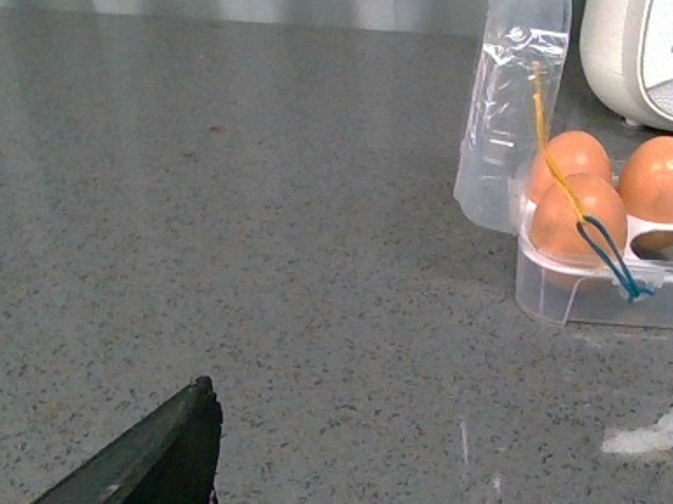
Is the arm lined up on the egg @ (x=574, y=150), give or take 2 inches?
No.
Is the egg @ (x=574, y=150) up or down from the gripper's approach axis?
Down.
